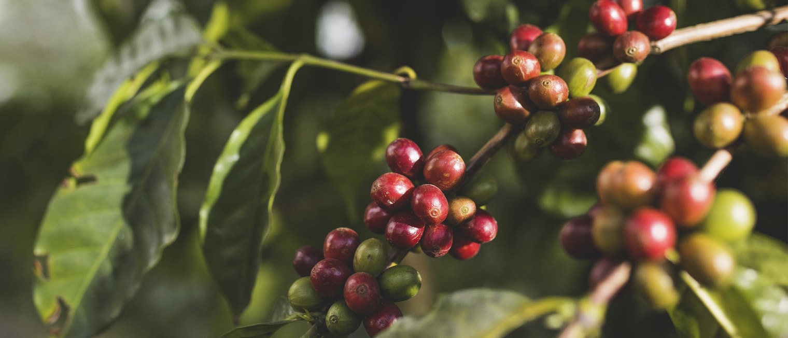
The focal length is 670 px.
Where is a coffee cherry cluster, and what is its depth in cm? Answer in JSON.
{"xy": [659, 226], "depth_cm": 17.2}
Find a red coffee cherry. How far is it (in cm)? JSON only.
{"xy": [687, 200], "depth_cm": 17.2}
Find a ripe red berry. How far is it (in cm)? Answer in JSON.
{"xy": [649, 234], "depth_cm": 17.0}
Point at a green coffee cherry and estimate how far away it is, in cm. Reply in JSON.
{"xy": [730, 216], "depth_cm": 17.5}
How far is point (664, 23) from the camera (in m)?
0.25
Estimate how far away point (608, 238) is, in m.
0.18
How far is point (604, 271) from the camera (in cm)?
18.3
